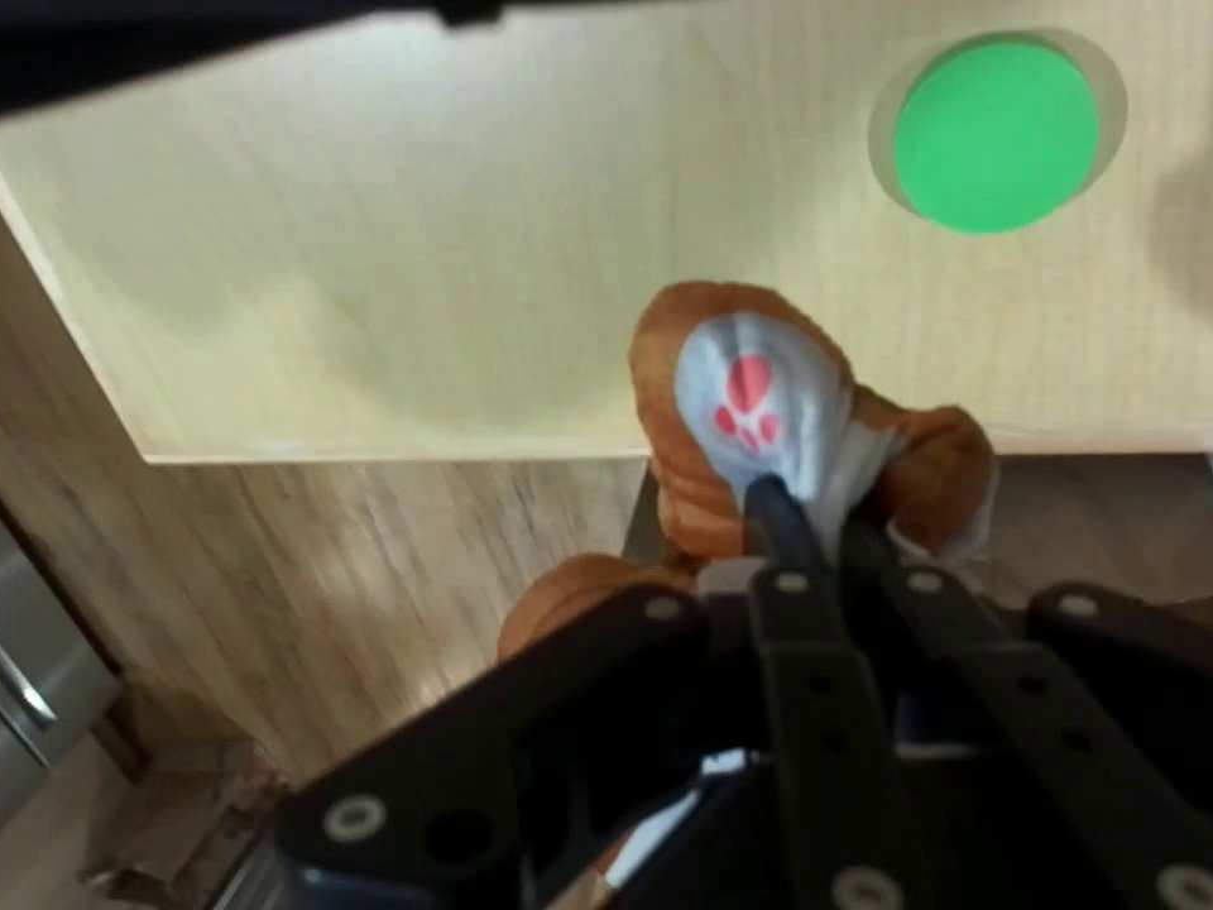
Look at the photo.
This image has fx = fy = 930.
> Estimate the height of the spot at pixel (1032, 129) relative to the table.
15 mm
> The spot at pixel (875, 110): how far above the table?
0 mm
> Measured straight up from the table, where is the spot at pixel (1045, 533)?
25 mm
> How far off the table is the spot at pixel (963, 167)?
16 mm
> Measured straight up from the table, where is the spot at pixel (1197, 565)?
48 mm
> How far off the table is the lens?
377 mm
